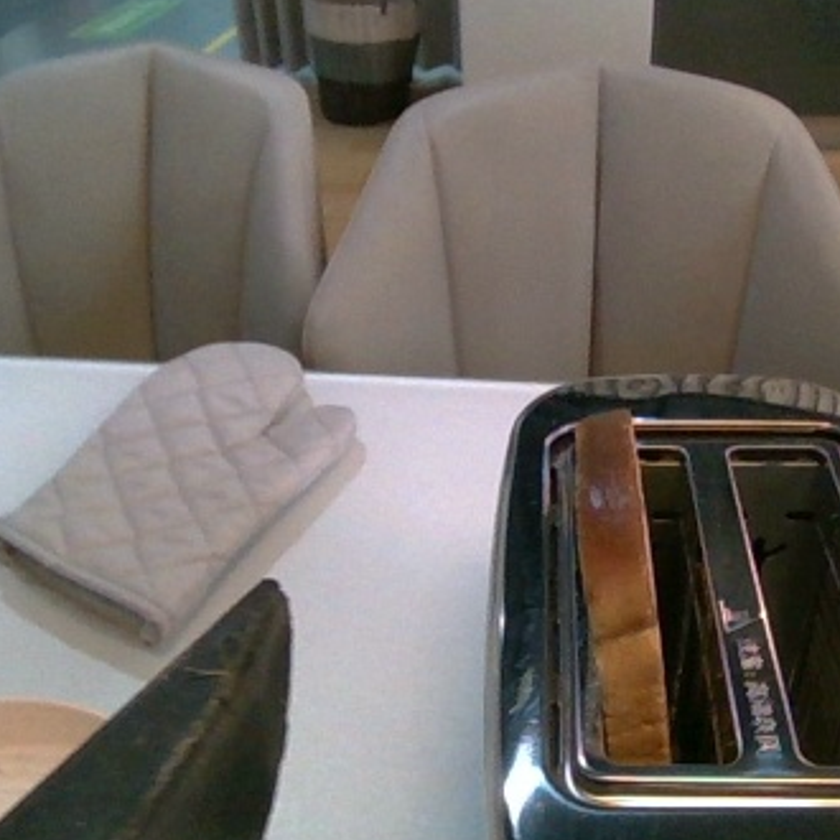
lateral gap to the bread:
right 24 mm
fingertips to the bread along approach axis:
194 mm
